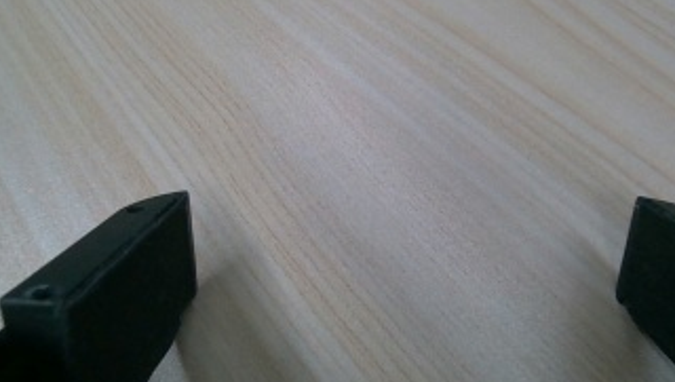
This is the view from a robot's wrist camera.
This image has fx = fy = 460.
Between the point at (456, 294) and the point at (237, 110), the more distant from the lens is the point at (237, 110).
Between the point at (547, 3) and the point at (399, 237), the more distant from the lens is the point at (547, 3).
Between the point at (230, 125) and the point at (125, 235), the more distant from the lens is the point at (230, 125).
